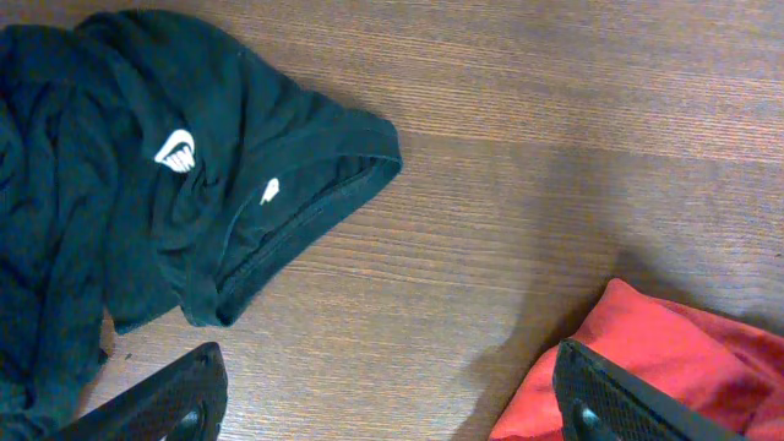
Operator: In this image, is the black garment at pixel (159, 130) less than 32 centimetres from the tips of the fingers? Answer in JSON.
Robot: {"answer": true}
